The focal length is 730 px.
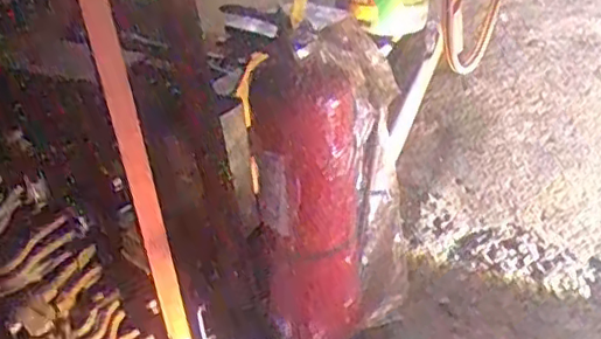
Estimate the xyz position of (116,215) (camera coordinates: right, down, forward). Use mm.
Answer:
(-214, 54, 858)

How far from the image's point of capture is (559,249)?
132.6 cm

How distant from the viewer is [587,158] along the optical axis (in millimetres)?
1626

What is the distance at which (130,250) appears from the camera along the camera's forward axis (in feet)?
2.994

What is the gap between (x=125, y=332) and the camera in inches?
35.69

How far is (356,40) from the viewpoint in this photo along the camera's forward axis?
0.971 metres

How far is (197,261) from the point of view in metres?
1.133

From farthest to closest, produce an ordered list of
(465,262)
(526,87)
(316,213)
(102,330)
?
(526,87), (465,262), (316,213), (102,330)

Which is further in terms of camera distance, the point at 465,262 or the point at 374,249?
the point at 465,262

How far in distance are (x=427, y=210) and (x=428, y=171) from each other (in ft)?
0.657

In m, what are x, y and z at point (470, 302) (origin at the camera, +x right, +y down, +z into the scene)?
(0.284, 0.221, 1.210)

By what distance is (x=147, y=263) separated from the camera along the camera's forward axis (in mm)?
955

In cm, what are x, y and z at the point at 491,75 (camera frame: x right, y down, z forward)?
(55.5, -27.2, 210.7)

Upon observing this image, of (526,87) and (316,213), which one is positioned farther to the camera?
(526,87)

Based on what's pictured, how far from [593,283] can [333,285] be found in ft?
1.526

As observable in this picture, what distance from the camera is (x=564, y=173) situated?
61.84 inches

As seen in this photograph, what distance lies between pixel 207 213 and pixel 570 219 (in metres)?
0.750

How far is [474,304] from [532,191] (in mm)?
405

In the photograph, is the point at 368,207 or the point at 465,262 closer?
the point at 368,207

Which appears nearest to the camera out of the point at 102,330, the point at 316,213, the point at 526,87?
the point at 102,330

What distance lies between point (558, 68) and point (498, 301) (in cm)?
115.6

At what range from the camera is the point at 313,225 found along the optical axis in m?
1.107

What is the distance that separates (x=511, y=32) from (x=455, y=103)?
1.936 ft
